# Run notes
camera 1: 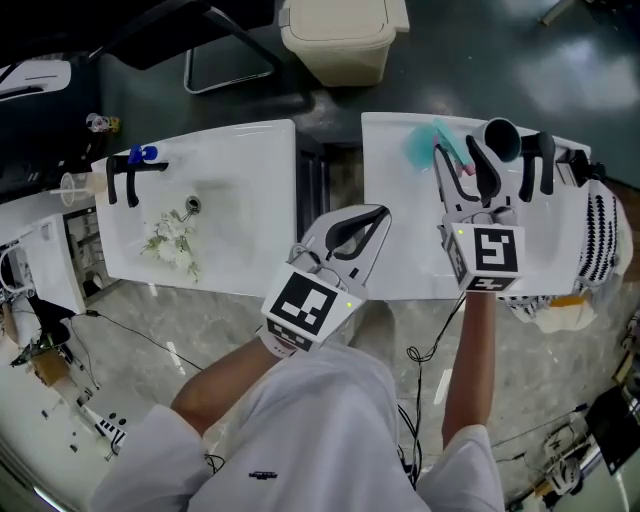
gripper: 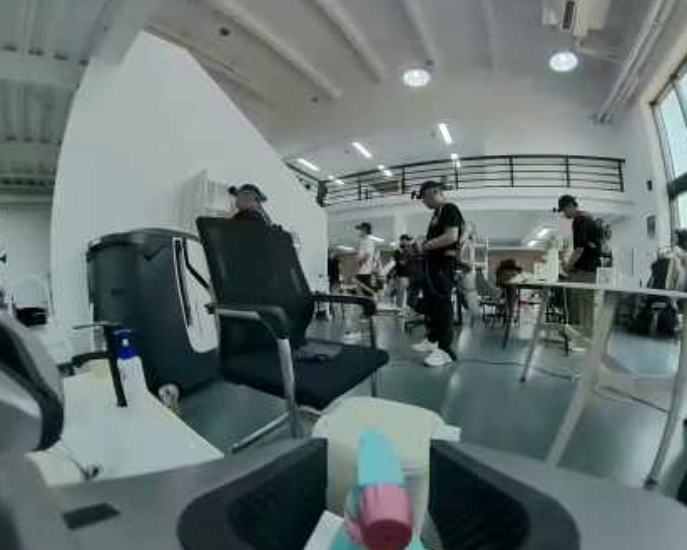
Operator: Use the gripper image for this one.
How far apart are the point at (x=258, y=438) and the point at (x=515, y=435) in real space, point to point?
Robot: 1.23 m
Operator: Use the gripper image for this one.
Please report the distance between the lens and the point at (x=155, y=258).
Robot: 1.37 m
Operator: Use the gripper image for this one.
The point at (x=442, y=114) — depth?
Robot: 5.26 m
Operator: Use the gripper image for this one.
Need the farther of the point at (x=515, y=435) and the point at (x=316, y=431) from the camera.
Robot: The point at (x=515, y=435)
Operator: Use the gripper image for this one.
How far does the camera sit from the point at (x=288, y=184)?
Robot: 4.26 m
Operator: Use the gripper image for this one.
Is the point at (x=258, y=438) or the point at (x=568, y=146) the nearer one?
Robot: The point at (x=258, y=438)
